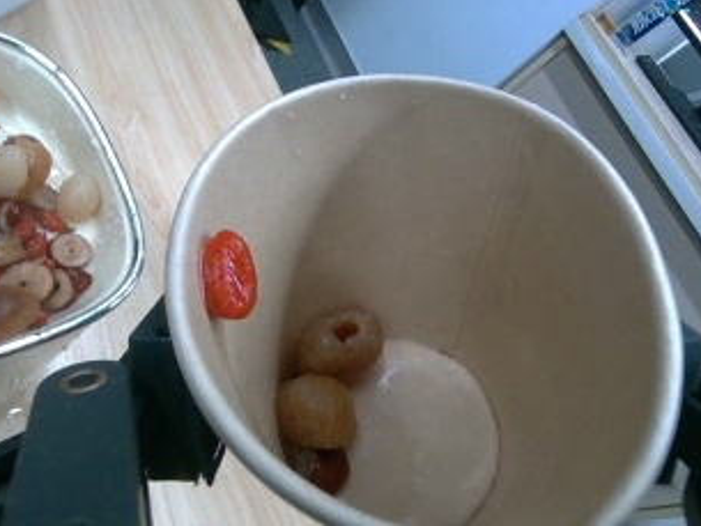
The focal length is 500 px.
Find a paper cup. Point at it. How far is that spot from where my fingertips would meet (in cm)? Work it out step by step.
Where the fingertips would meet: pixel (385, 279), depth ~ 11.2 cm
Paper cup: pixel (502, 260), depth ~ 11.7 cm
Forward = object depth - fingertip depth = 11.7 - 11.2 = 0.5 cm
Right of the fingertips ~ 2.8 cm
Down from the fingertips ~ -0.4 cm
Straight-line distance = sqrt(forward**2 + right**2 + down**2) = sqrt(0.5**2 + 2.8**2 + (-0.4)**2) = 2.9 cm
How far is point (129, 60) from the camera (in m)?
0.422
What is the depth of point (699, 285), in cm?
113.6
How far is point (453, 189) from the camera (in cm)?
11.5
